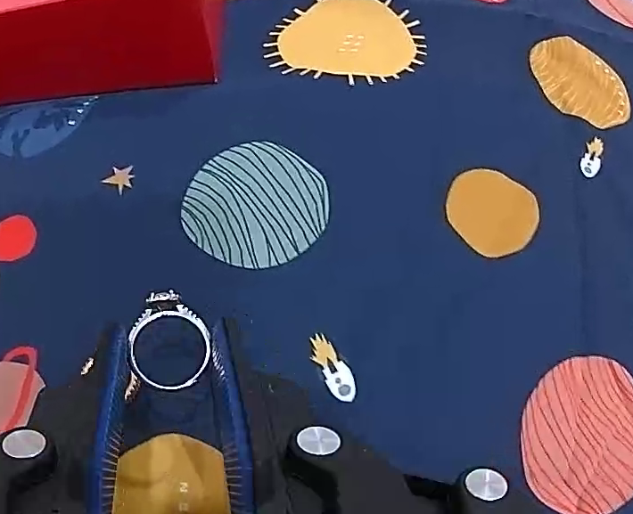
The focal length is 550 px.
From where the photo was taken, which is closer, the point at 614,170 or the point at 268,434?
the point at 268,434

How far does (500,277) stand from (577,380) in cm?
4.1

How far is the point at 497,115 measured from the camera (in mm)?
204

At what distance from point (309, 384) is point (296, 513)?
7.5 cm

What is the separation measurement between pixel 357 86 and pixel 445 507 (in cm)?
16.8

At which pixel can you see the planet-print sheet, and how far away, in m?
(390, 229), 0.176 m

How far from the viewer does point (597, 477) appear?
133mm

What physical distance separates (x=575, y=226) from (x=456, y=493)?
0.420ft

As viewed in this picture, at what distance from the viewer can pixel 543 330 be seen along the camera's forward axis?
157mm

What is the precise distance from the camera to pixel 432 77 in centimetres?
21.5

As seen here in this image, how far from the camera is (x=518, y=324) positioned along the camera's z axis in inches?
6.23

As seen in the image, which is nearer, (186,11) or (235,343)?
(235,343)

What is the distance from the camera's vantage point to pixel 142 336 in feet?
0.517

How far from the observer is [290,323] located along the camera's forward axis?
0.160 metres

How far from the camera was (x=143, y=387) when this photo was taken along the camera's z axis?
148mm

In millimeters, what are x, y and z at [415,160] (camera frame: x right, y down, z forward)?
(35, -33, 192)

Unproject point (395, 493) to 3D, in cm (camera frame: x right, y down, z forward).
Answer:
(1.3, 3.4, 7.5)

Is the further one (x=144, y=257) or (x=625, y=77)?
(x=625, y=77)
